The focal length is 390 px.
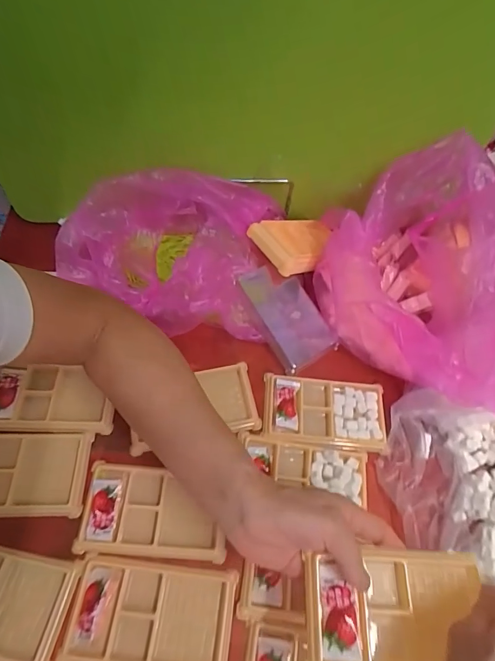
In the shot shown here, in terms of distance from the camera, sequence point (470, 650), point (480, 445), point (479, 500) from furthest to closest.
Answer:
point (480, 445), point (479, 500), point (470, 650)

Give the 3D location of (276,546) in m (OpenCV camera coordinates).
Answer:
(0.021, 0.153, 0.278)

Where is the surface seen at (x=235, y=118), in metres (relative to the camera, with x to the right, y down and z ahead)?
(-0.012, -0.215, 0.397)

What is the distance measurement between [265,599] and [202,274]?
12.88 inches

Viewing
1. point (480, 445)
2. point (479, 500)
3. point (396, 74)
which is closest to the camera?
point (396, 74)

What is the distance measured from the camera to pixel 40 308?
0.322 metres

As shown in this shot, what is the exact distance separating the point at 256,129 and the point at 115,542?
0.429 m

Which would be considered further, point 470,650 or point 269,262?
point 269,262

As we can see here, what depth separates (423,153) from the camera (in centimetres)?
46.4

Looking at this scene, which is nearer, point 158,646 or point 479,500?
point 158,646

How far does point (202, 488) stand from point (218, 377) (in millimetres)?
171

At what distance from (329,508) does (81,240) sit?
0.412 m

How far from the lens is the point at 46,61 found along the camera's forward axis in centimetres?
37.9

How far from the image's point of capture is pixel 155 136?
0.457 meters

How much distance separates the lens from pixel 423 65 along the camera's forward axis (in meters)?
0.318

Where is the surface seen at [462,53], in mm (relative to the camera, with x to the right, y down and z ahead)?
(174, -223, 316)

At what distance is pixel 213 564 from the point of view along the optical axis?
36.4 cm

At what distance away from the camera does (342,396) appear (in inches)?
17.68

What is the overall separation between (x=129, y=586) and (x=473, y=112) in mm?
582

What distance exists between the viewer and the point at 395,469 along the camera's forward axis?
41.2cm

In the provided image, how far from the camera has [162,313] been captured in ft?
1.470

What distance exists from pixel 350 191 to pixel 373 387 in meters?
0.271
